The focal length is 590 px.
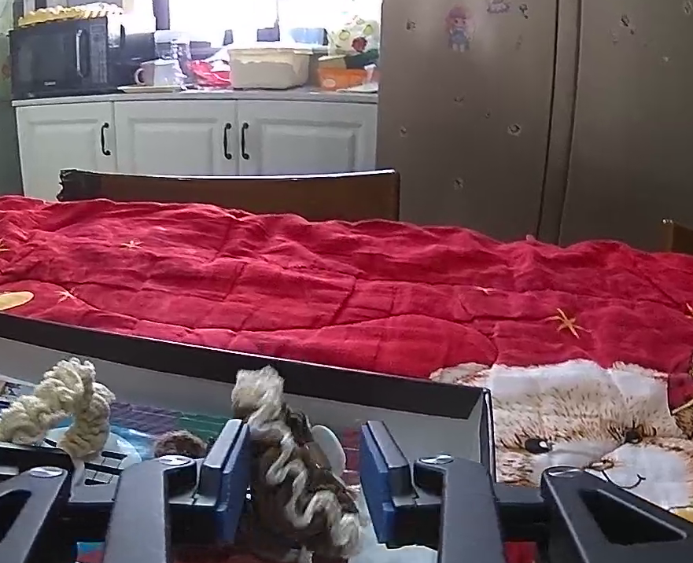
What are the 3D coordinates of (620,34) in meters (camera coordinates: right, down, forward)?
(0.617, -0.549, 1.124)

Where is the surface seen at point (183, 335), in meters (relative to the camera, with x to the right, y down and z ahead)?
(-0.097, 0.032, 0.341)

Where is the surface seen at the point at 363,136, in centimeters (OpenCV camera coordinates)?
(5.3, -42.3, 167.9)

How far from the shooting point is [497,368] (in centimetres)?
32.1

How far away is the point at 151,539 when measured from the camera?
6.7cm

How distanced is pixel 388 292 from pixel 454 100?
96.0 centimetres

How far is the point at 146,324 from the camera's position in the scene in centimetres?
35.3

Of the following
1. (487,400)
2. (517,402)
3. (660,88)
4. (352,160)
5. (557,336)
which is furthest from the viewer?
(352,160)

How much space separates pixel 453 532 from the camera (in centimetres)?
7.3

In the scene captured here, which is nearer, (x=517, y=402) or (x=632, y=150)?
(x=517, y=402)

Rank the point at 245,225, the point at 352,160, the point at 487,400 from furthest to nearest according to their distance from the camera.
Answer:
the point at 352,160, the point at 245,225, the point at 487,400

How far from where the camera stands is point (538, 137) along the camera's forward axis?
1.246 m

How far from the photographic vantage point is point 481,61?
121.2 cm

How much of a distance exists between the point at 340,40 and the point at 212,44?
21.74 inches

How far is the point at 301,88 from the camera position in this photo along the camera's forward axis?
5.802ft

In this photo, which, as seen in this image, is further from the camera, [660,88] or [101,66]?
[101,66]

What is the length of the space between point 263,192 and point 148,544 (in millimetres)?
686

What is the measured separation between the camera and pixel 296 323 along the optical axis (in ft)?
1.194

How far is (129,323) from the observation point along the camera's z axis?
355mm

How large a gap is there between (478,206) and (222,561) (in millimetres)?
1223

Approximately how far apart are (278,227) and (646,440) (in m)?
0.359

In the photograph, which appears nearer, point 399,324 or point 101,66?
point 399,324

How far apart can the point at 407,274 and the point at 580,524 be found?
1.246 feet
